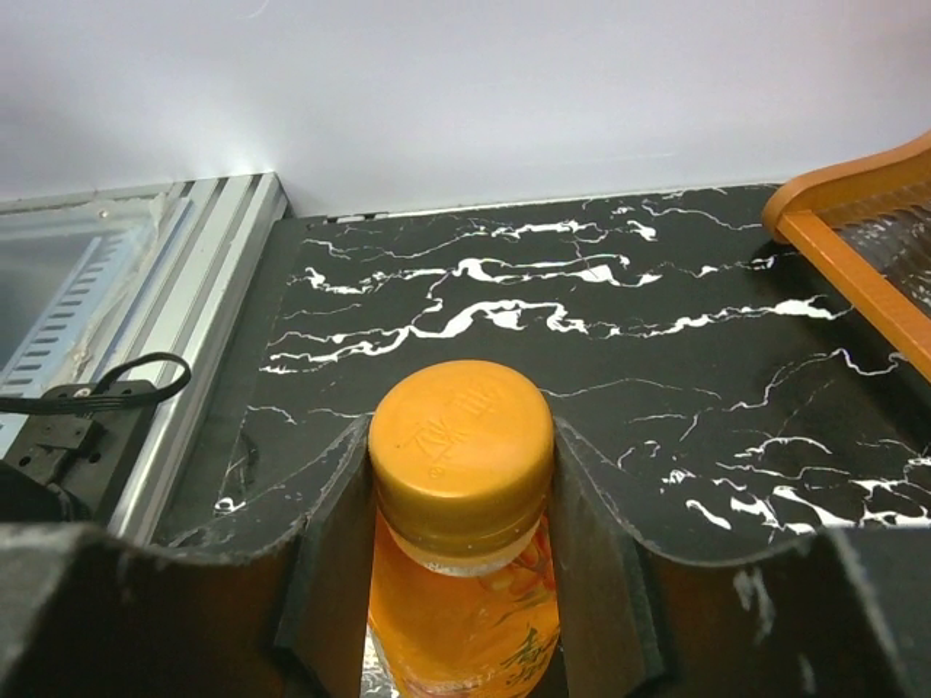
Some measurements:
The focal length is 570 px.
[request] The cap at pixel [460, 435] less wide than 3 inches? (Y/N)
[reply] Y
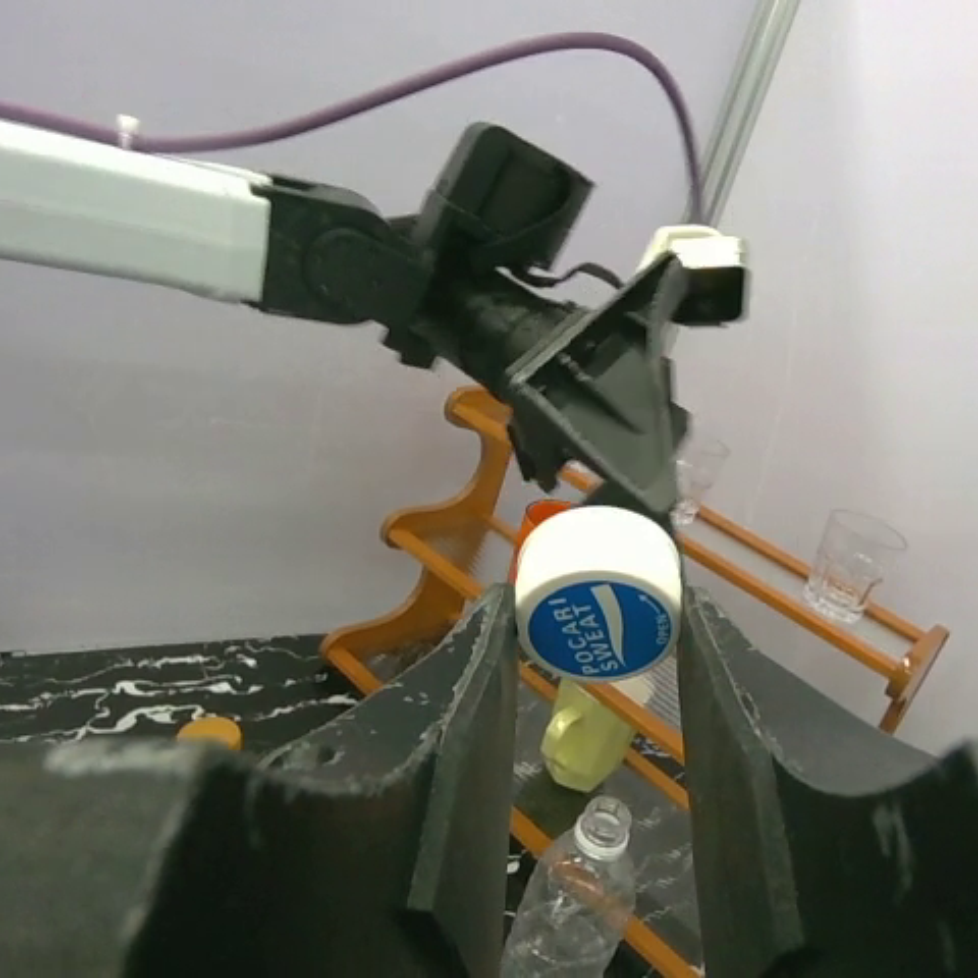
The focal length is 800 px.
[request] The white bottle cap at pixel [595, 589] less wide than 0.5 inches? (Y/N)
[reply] N
